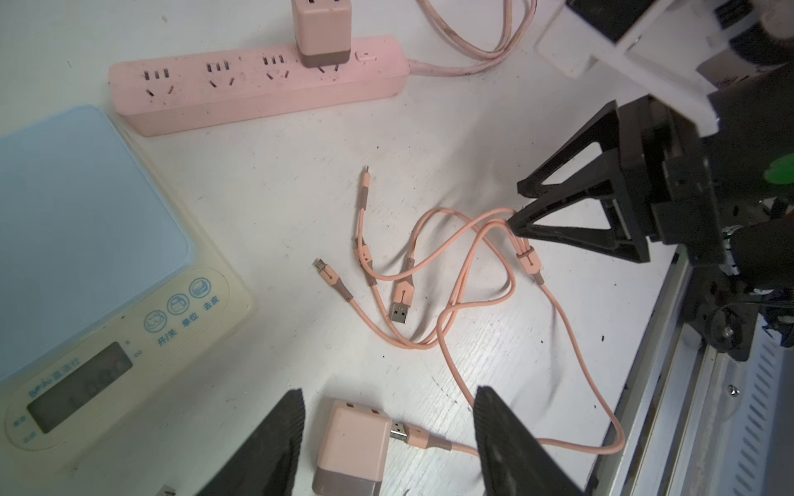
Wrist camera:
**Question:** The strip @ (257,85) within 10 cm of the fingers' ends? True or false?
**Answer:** false

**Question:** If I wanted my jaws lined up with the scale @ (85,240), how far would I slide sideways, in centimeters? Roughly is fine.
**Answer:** 18 cm left

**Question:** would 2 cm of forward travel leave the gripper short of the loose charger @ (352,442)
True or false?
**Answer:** true

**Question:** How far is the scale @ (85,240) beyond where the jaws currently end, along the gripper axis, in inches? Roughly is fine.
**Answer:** 3 in

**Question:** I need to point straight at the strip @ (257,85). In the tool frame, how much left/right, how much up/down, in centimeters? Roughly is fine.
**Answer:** 11 cm left; 9 cm up

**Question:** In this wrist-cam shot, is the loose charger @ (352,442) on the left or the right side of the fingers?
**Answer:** left

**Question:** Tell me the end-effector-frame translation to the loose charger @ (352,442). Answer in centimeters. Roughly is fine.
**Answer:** 2 cm left; 9 cm down; 4 cm forward

